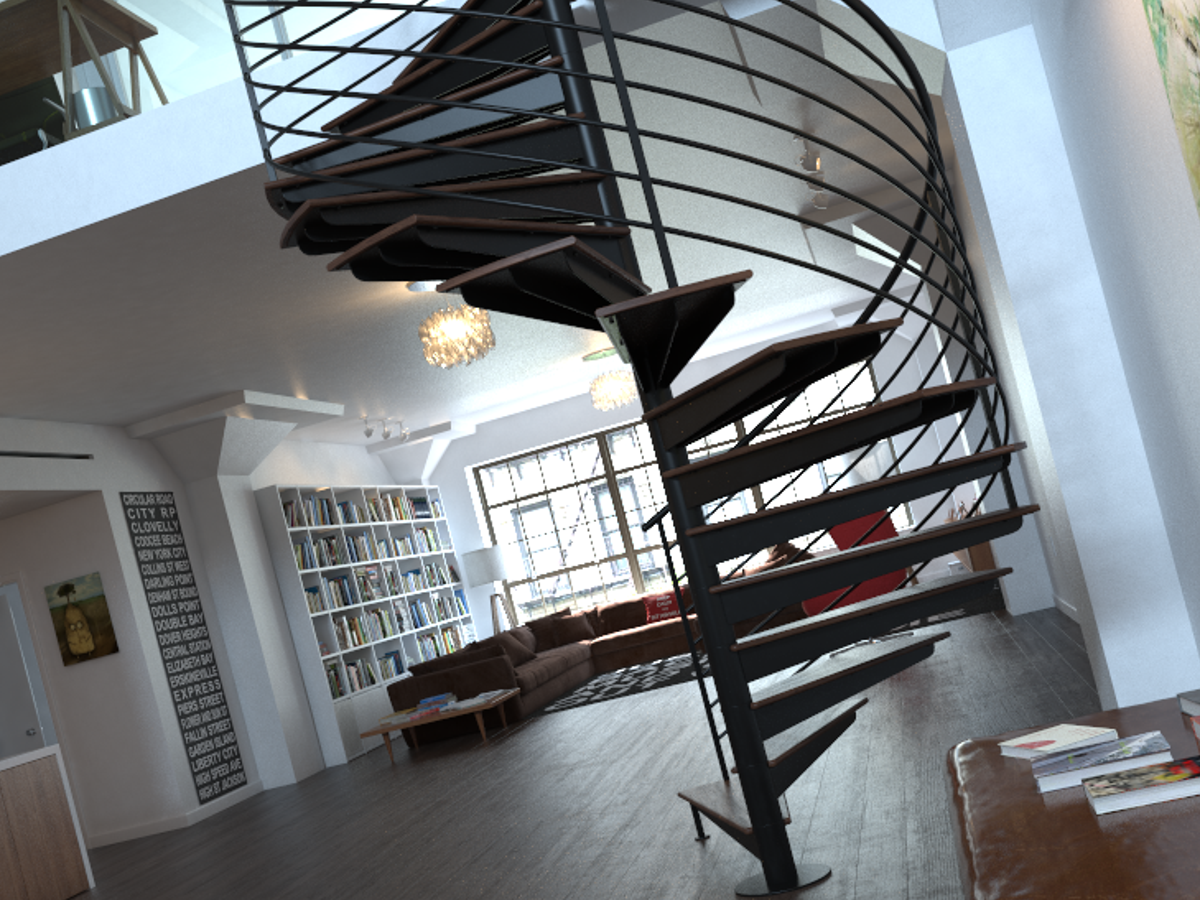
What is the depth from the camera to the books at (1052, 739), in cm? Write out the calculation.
Edges: (1002, 754), (1115, 729)
True size parallel to the image plane ≈ 24.7 cm
Apparent size = √((1115 − 1002)² + (754 − 729)²) = 116 px
Focal length ≈ 1460 px
Depth = focal length × true size ÷ apparent size = 1460 × 24.7 ÷ 116 = 310.9 cm
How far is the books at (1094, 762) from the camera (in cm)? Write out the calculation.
Edges: (1035, 778), (1169, 744)
True size parallel to the image plane ≈ 26.5 cm
Apparent size = √((1169 − 1035)² + (778 − 744)²) = 138 px
Depth = focal length × true size ÷ apparent size = 1460 × 26.5 ÷ 138 = 280.4 cm
